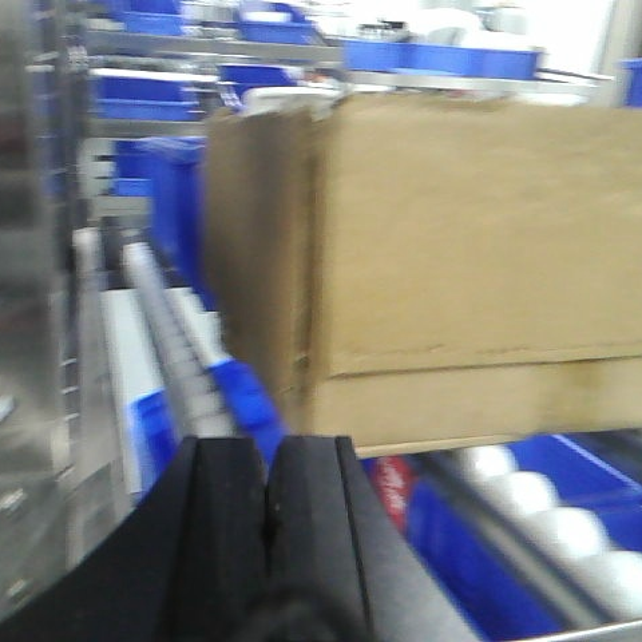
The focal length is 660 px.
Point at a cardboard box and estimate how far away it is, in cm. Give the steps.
Position in the image: (439, 273)
Edge pixels: (450, 102), (450, 446)
Size in the image = 446 - 102 = 344 px
True size ≈ 18.2 cm
Depth = focal length * true size / size in the image = 660 * 18.2 / 344 = 34.9 cm
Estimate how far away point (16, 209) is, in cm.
23.1
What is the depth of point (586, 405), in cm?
38.3
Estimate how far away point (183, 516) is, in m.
0.09
